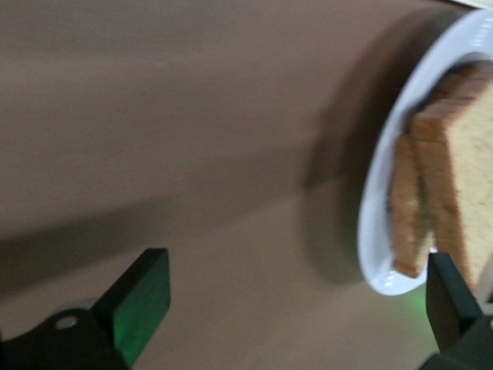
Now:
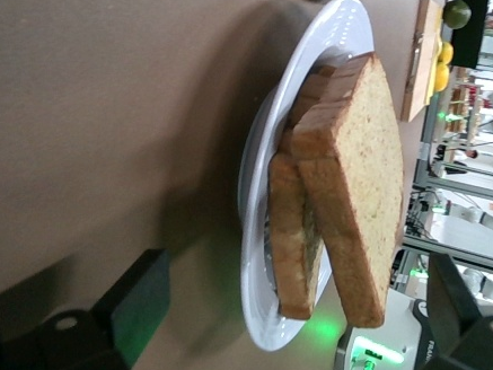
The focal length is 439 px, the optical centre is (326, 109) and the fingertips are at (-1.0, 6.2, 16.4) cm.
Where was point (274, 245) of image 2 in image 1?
[393, 207]
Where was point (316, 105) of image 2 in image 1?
[443, 99]
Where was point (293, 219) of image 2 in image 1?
[410, 188]
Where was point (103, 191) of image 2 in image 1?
[275, 134]
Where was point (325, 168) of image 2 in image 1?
[435, 150]
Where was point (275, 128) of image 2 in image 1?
[405, 112]
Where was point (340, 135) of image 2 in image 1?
[452, 126]
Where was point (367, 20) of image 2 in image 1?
out of view
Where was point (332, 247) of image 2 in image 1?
[434, 217]
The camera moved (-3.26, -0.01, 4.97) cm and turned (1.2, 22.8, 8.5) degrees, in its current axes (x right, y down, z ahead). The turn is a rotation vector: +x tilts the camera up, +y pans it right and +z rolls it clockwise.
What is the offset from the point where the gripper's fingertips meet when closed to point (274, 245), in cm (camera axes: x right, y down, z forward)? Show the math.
In image 1: (393, 207)
Lens distortion: small
With the camera's turn undone = (393, 207) rotated by (-1.2, -22.8, -8.5) degrees = (231, 220)
Shift in x = 231 - 274 = -43 px
Pixels from centre = 231 - 326 = -95 px
Depth = (focal length * move right - pixels from centre * move ahead) / shift = (439 * (-3.26) - (-95) * 4.97) / (-43) = (-1431.14 - (-472.15)) / (-43) = -958.99 / (-43) = 22.3 cm
Right of the camera = (x - centre x) * depth / focal length = (274 - 326) * 22.3 / 439 = -2.6 cm
Down from the camera = (y - centre y) * depth / focal length = (245 - 109) * 22.3 / 439 = 6.9 cm
From the fingertips = (right, down, depth) - fingertips = (-2.6, 6.9, 22.3) - (-1.0, 6.2, 16.4) = (-1.6, 0.7, 5.9) cm
Between the fingers? no
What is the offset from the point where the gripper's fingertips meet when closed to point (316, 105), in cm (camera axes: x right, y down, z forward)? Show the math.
In image 1: (443, 99)
Lens distortion: small
With the camera's turn undone = (443, 99) rotated by (-1.2, -22.8, -8.5) degrees = (264, 105)
Shift in x = 264 - 316 = -52 px
Pixels from centre = 264 - 326 = -62 px
Depth = (focal length * move right - pixels from centre * move ahead) / shift = (439 * (-3.26) - (-62) * 4.97) / (-52) = (-1431.14 - (-308.14)) / (-52) = -1123 / (-52) = 21.6 cm
Right of the camera = (x - centre x) * depth / focal length = (316 - 326) * 21.6 / 439 = -0.5 cm
Down from the camera = (y - centre y) * depth / focal length = (105 - 109) * 21.6 / 439 = -0.2 cm
From the fingertips = (right, down, depth) - fingertips = (-0.5, -0.2, 21.6) - (-1.0, 6.2, 16.4) = (0.5, -6.4, 5.2) cm
Between the fingers? no
